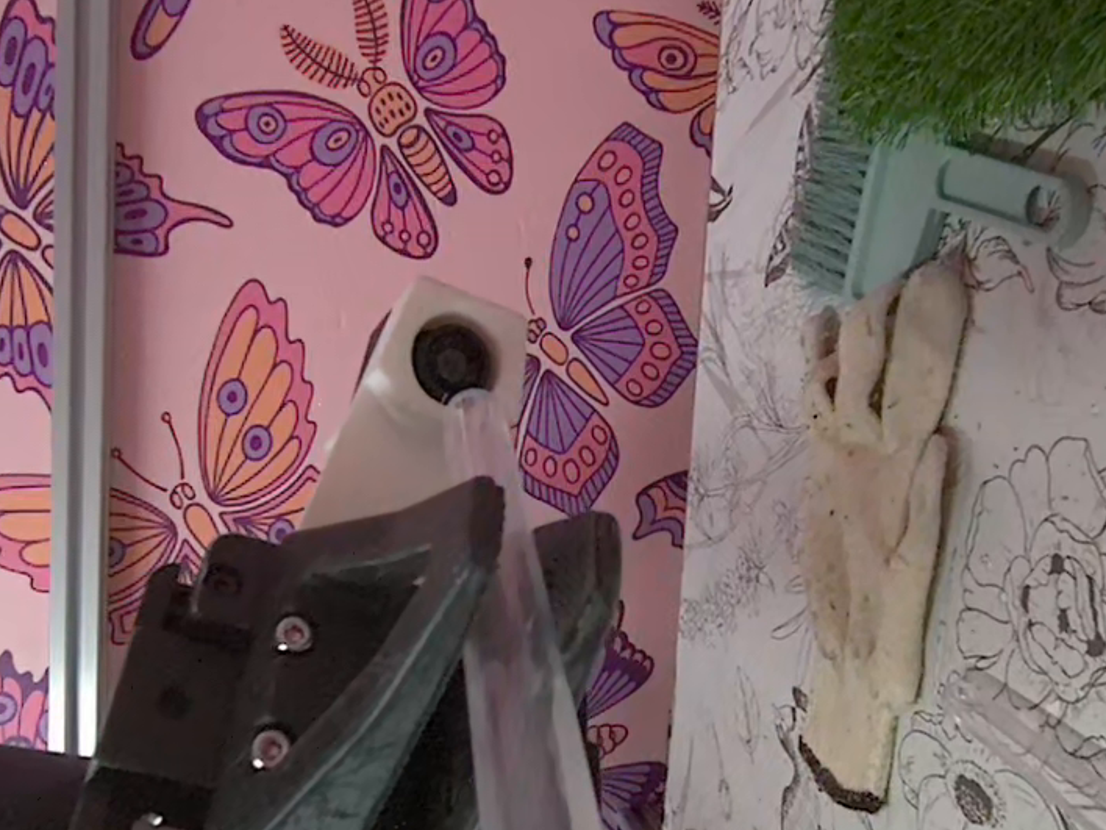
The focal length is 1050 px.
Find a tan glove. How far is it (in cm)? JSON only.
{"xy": [883, 354], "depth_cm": 42.4}
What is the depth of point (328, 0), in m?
0.692
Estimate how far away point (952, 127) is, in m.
0.377
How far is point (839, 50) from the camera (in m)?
0.414
